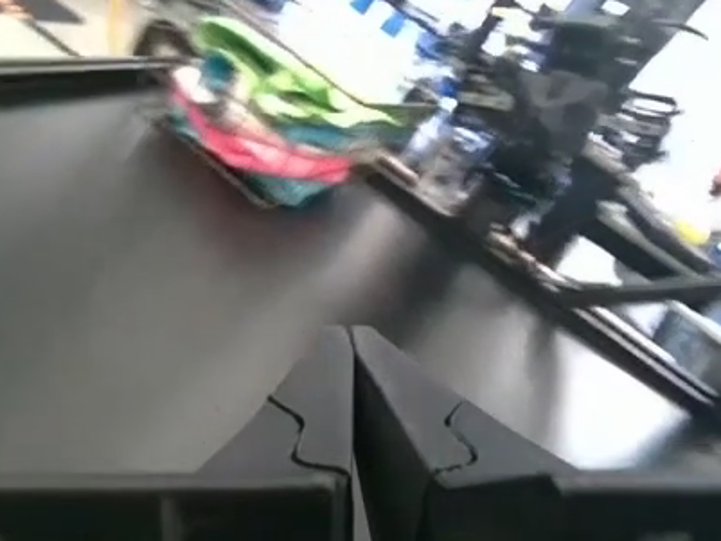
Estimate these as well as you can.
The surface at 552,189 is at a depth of 70.8 centimeters.
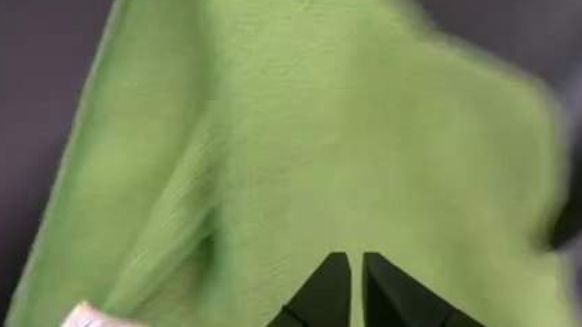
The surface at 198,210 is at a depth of 13.8 centimeters.
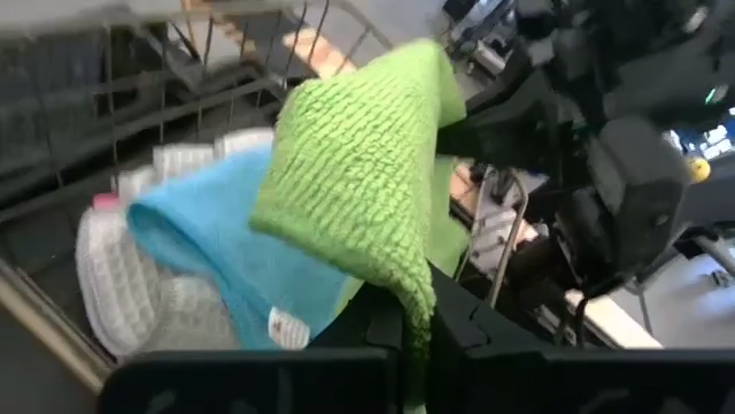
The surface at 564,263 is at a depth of 38.8 centimeters.
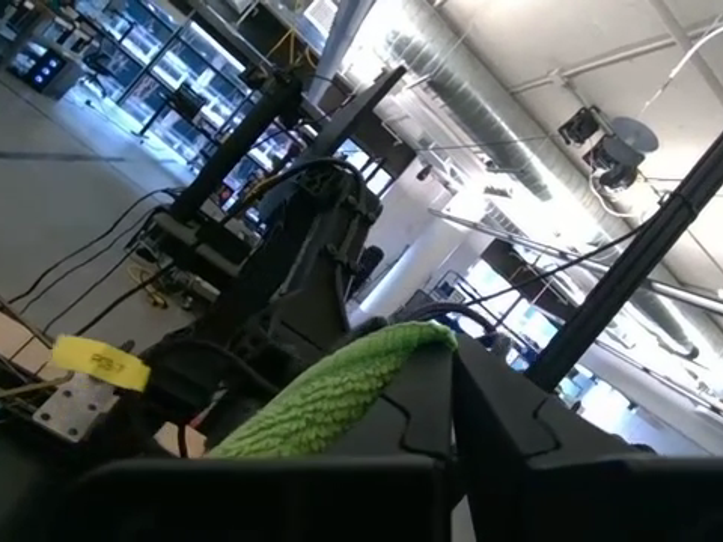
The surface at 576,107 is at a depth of 368.9 centimeters.
